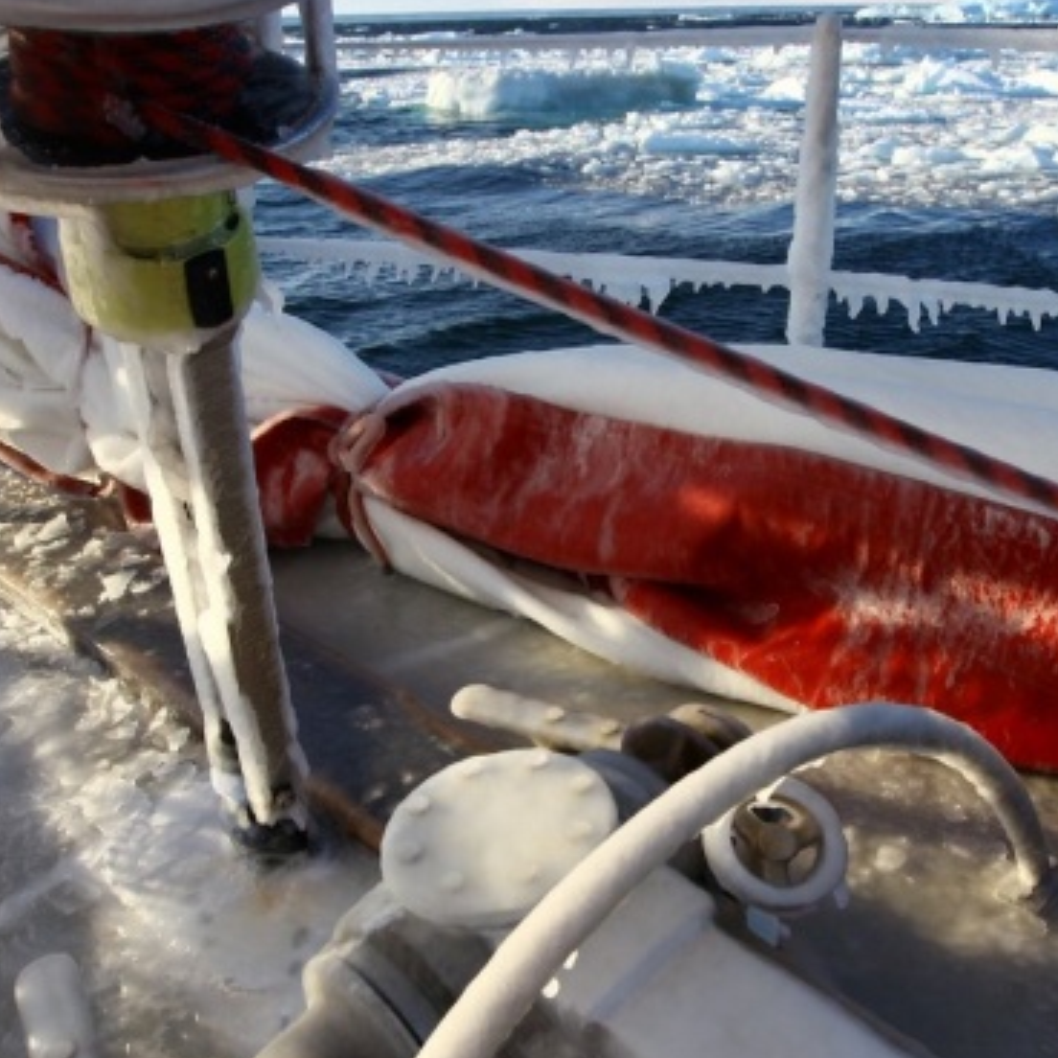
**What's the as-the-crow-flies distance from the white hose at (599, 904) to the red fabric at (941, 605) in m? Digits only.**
0.63

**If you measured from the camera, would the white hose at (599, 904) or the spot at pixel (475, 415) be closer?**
white hose at (599, 904)

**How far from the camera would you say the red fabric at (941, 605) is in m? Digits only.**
1.25

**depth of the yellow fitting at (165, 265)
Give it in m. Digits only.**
0.89

